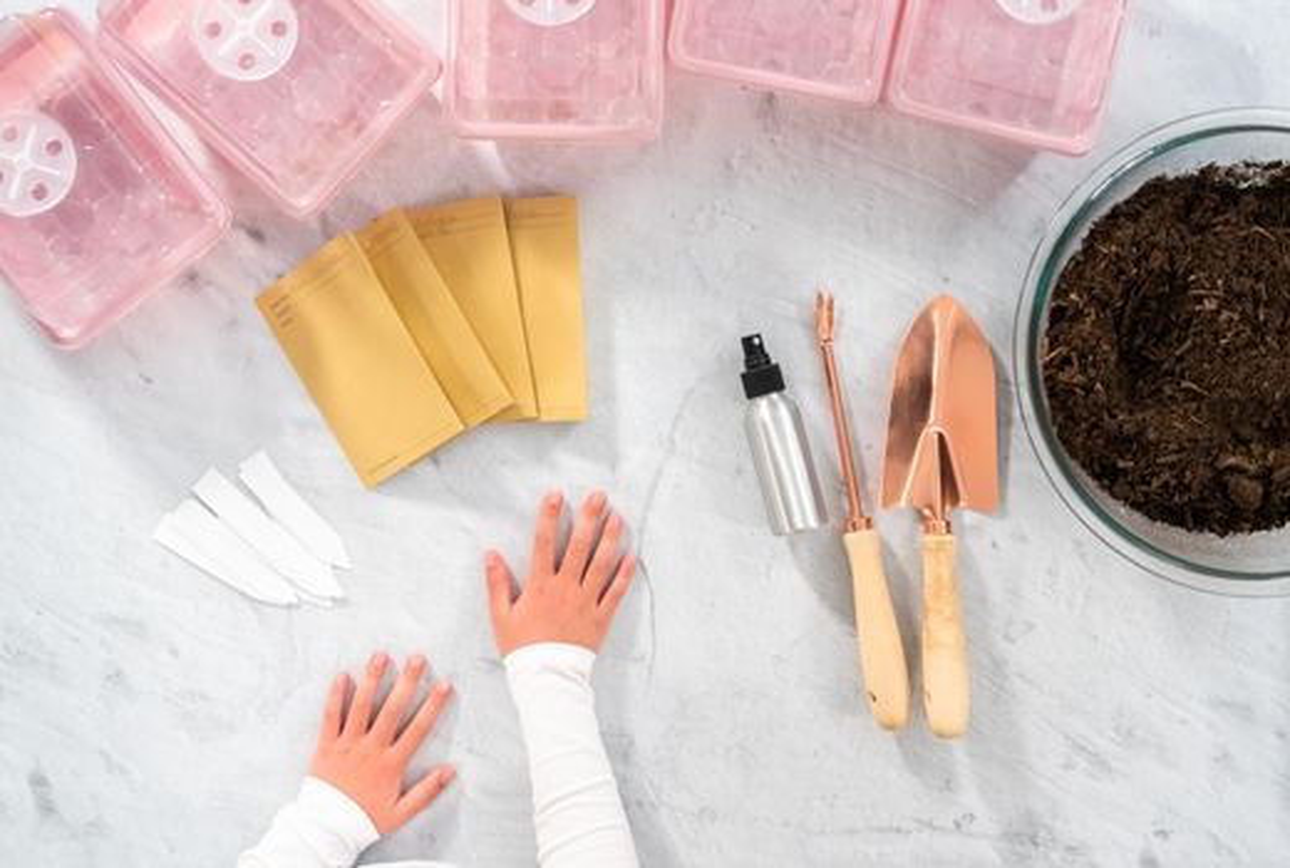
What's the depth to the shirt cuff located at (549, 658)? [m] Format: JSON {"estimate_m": 1.27}
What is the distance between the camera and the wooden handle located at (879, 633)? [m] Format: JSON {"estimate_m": 1.26}
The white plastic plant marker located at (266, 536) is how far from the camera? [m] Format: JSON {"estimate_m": 1.29}
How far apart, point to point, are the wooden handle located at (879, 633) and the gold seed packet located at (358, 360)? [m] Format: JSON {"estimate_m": 0.38}
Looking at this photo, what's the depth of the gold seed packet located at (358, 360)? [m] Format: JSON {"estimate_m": 1.28}
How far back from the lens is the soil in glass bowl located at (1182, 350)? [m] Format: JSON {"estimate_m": 1.18}
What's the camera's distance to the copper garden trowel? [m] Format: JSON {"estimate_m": 1.26}
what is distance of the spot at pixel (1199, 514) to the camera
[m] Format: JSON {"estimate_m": 1.20}
